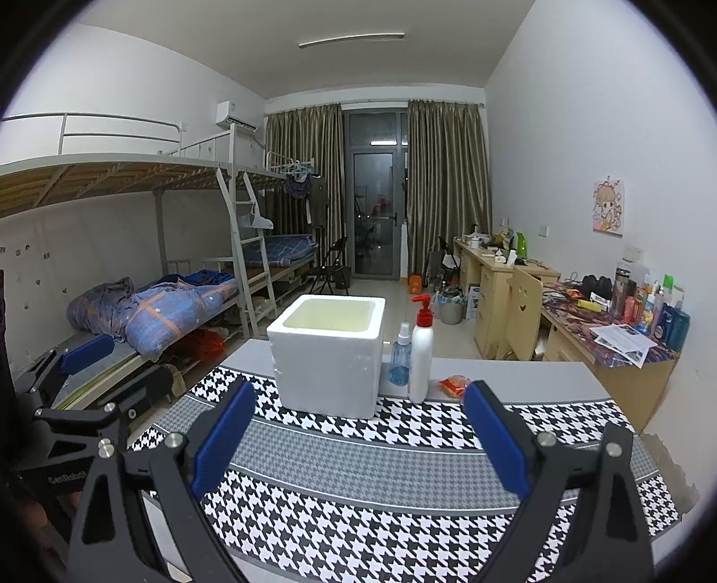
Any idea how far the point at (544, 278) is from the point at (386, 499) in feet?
6.4ft
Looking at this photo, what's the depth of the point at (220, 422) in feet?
0.3ft
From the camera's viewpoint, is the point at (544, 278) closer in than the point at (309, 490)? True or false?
false
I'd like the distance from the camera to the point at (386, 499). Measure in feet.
0.9ft
